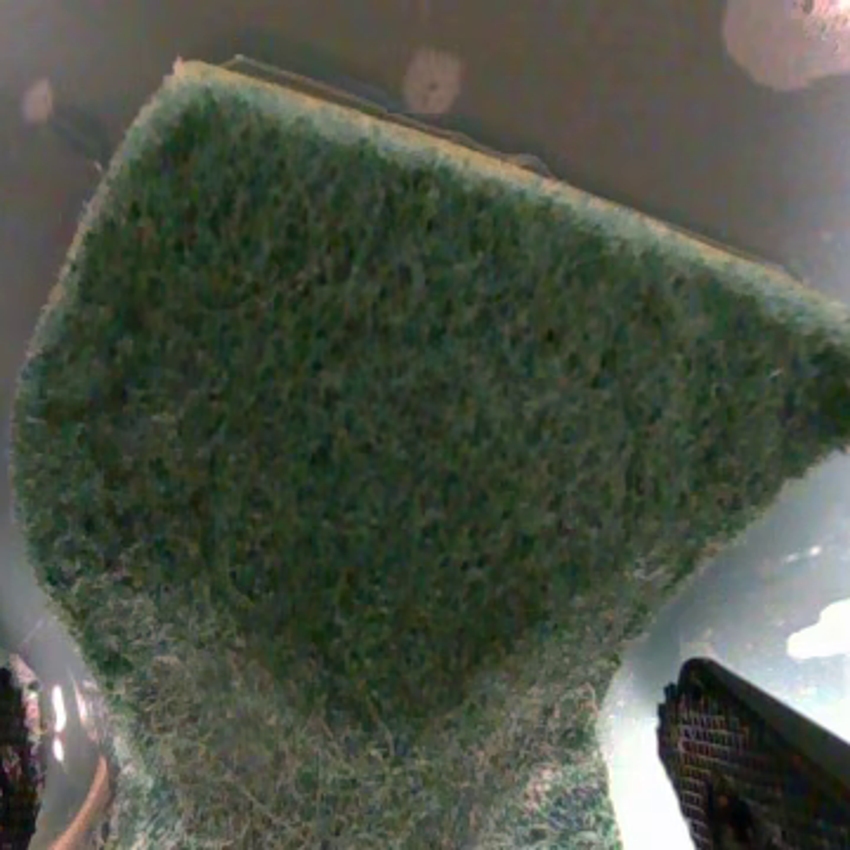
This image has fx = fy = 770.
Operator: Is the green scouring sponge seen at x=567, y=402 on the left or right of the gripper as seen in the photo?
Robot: It's right for the green scouring sponge seen at x=567, y=402.
